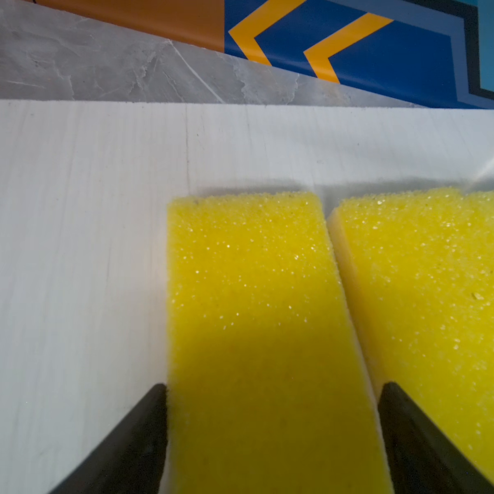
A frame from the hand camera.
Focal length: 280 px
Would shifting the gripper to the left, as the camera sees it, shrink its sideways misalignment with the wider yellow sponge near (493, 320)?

no

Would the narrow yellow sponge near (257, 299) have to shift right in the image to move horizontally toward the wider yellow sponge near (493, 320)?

yes

